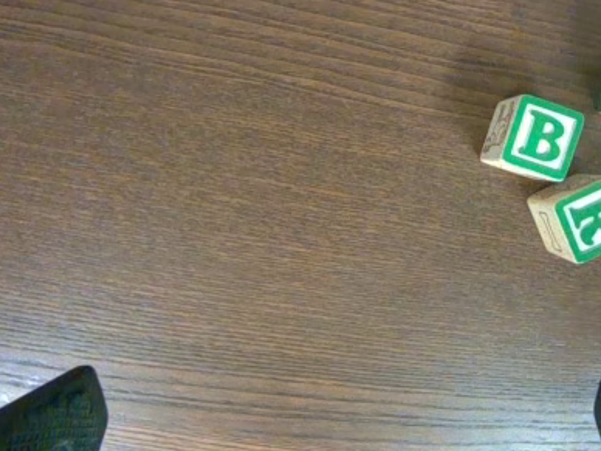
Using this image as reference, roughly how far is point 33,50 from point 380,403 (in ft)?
0.78

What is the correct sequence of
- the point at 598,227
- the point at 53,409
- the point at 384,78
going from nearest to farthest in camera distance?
the point at 53,409 < the point at 598,227 < the point at 384,78

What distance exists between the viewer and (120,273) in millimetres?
254

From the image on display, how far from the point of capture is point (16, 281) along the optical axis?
0.26 metres

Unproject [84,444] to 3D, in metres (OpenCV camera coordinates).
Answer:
(-0.038, 0.039, 0.094)

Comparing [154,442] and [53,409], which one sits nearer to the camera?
[53,409]

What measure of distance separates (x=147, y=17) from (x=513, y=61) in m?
0.17

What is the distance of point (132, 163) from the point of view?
0.25m

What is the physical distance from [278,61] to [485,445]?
0.716 ft

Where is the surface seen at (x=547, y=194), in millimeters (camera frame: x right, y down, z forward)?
(115, -14, 222)

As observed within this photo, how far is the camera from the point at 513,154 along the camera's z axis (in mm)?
203

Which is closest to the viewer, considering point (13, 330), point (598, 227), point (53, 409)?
point (53, 409)

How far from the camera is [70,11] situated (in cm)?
24.0

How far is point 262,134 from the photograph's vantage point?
9.47 inches

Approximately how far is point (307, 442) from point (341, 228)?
0.11m

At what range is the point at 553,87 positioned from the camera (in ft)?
0.75

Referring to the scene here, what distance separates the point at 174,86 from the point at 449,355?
187mm

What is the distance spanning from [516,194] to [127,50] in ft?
0.65

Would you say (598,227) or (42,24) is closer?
(598,227)

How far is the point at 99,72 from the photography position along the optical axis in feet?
0.80

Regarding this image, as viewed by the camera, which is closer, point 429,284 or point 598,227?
point 598,227

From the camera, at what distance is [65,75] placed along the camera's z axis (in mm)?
244

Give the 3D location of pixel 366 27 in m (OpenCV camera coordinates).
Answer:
(0.031, -0.093, 0.231)
